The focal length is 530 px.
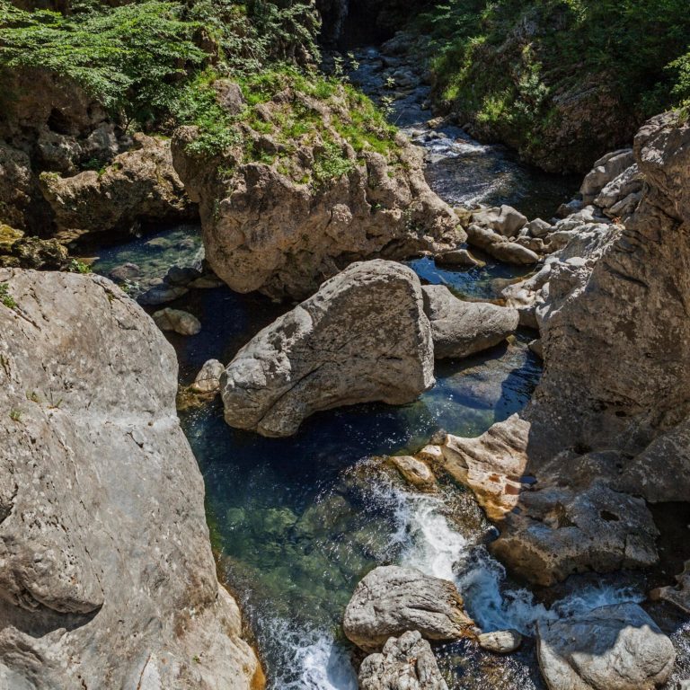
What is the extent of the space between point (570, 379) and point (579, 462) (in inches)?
67.0

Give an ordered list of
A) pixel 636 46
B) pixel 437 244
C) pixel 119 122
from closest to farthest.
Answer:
1. pixel 437 244
2. pixel 119 122
3. pixel 636 46

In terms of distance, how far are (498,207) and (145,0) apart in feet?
46.2

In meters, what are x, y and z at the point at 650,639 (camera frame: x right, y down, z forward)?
(3.82, 3.69, 6.60)

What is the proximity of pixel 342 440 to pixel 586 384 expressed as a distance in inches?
194

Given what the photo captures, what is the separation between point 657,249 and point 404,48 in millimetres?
36525

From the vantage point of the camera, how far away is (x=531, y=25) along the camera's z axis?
26.7 m

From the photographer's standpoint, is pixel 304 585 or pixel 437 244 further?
pixel 437 244

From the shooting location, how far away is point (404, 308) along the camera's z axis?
10.7 metres

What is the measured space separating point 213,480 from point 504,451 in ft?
18.7

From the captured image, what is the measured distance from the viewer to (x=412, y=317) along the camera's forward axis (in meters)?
10.8

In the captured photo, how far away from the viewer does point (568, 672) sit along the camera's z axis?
665 cm

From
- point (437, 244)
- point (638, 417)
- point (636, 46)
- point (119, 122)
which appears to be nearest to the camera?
point (638, 417)

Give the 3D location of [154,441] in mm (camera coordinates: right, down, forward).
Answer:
(-2510, 1276, 6949)

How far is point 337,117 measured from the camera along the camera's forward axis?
44.3 feet

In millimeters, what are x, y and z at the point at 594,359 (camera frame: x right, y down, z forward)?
(4772, 284, 10070)

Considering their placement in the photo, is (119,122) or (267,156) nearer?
(267,156)

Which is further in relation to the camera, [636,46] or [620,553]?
[636,46]

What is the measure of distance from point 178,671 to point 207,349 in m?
8.10

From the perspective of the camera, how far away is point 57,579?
462cm

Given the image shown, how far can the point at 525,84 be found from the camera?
2481 centimetres

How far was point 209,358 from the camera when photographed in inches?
501

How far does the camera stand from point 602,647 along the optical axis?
6633 mm
